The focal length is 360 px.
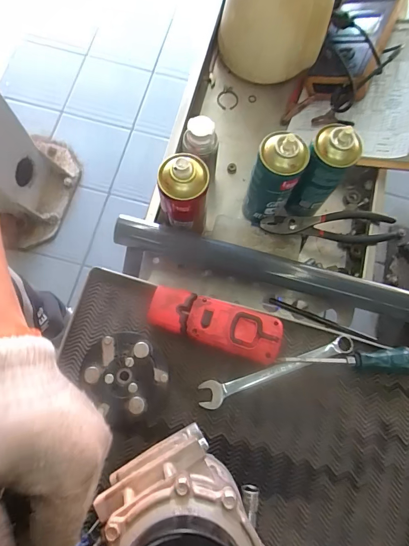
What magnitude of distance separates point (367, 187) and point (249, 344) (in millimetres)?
369

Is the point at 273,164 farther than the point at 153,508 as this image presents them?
Yes

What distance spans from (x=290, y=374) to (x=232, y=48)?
21.83 inches

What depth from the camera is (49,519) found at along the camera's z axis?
193mm

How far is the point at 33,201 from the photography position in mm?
1256

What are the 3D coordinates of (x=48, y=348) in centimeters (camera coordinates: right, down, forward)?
(-10.8, 5.2, 24.7)

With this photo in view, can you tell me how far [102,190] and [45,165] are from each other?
218 millimetres

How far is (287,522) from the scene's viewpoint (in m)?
0.406

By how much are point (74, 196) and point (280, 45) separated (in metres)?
1.006

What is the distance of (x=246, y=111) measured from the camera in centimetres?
65.0

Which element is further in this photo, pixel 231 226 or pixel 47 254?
pixel 47 254

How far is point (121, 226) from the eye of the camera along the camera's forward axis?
50.0 cm

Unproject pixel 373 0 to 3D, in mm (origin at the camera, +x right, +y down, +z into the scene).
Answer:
(296, -477, 628)

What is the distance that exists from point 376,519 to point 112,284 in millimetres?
411

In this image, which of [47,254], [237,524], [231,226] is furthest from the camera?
[47,254]

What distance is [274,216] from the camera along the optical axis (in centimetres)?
55.0

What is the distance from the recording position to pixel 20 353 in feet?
0.720

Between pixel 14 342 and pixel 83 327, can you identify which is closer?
pixel 14 342

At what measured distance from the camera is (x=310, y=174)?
1.578 ft

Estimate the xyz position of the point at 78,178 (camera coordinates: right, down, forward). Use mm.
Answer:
(-489, -364, 1386)

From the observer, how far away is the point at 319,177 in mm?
476

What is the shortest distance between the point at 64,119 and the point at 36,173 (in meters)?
0.327

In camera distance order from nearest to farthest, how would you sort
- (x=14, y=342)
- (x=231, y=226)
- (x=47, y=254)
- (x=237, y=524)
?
1. (x=14, y=342)
2. (x=237, y=524)
3. (x=231, y=226)
4. (x=47, y=254)
